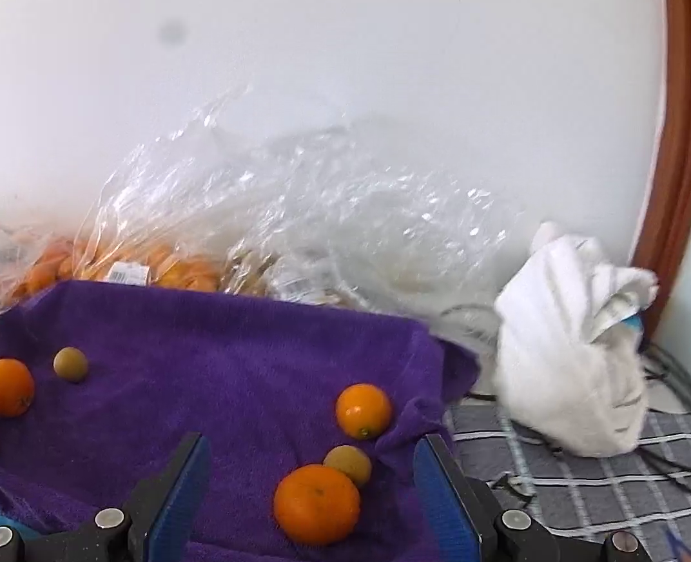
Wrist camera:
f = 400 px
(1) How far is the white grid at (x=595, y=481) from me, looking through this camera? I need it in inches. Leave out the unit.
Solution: 8.3
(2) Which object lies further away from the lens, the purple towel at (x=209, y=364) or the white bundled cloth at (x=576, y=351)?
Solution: purple towel
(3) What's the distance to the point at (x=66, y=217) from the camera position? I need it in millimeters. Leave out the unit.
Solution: 416
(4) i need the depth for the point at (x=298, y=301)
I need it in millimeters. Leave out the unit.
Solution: 331
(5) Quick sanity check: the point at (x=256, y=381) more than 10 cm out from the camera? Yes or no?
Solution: yes
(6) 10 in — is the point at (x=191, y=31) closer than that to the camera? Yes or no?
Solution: no
